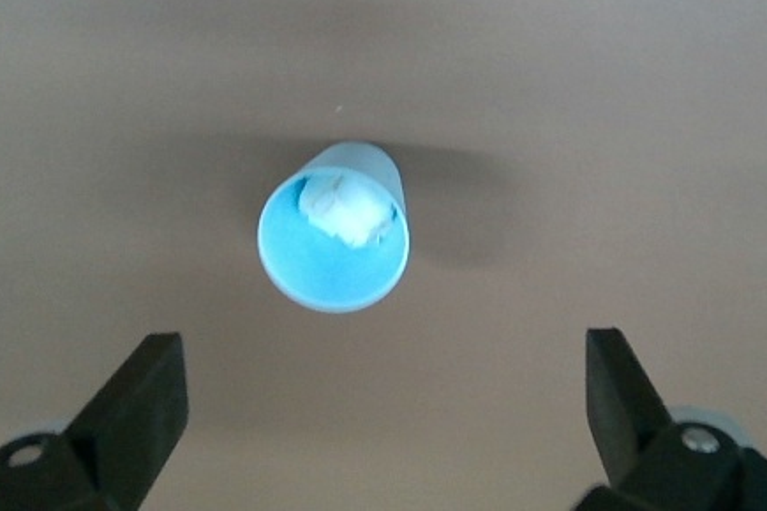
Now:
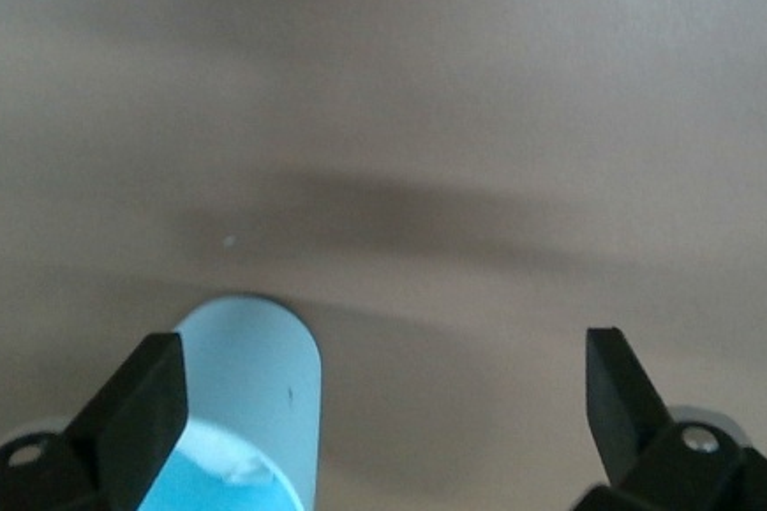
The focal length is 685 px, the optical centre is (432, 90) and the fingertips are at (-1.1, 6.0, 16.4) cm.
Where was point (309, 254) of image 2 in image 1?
[389, 112]
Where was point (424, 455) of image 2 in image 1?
[471, 239]
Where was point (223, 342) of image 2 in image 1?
[345, 158]
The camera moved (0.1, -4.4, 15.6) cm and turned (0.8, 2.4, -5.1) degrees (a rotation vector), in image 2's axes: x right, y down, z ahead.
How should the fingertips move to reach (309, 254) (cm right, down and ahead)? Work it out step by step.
Match in image 1: (389, 112)
Lens distortion: small
With the camera's turn undone = (389, 112) rotated by (-0.8, -2.4, 5.1) degrees = (358, 116)
Parallax in y = 116 - 254 = -138 px
Pixels from centre = 116 - 90 = 26 px
Depth = (focal length * move down - pixels from centre * move ahead) / parallax = (685 * (-4.4) - 26 * 15.6) / (-138) = (-3014 - 405.6) / (-138) = -3419.6 / (-138) = 24.8 cm
Right of the camera = (x - centre x) * depth / focal length = (309 - 432) * 24.8 / 685 = -4.5 cm
Down from the camera = (y - centre y) * depth / focal length = (254 - 90) * 24.8 / 685 = 5.9 cm
Offset = (right, down, depth) - fingertips = (-4.5, 5.9, 24.8) - (-1.1, 6.0, 16.4) = (-3.4, -0.1, 8.4) cm
If I closed now, would that point be between the fingertips? no
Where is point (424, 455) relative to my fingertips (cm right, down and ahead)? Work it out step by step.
Match in image 1: (471, 239)
Lens distortion: small
With the camera's turn undone = (471, 239) rotated by (-0.8, -2.4, 5.1) degrees = (429, 250)
Parallax in y = 250 - 455 = -205 px
Pixels from centre = 250 - 90 = 160 px
Depth = (focal length * move down - pixels from centre * move ahead) / parallax = (685 * (-4.4) - 160 * 15.6) / (-205) = (-3014 - 2496) / (-205) = -5510 / (-205) = 26.9 cm
Right of the camera ≈ -0.3 cm
Down from the camera ≈ 14.5 cm
Offset = (right, down, depth) - fingertips = (-0.3, 14.5, 26.9) - (-1.1, 6.0, 16.4) = (0.8, 8.5, 10.5) cm
If I closed now, would that point be between the fingertips? no
